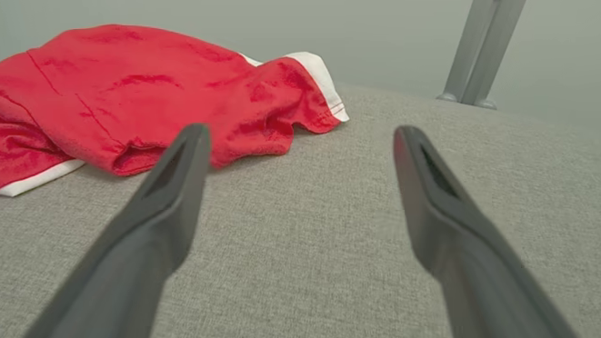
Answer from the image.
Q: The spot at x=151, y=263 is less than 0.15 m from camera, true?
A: yes
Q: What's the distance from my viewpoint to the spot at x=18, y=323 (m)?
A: 0.214 m
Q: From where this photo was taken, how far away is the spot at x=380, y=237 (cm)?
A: 27.9 cm
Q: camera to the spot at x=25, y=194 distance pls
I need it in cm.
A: 27.9 cm
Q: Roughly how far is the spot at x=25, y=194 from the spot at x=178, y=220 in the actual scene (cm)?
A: 24.8 cm
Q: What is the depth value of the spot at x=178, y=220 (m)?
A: 0.084 m
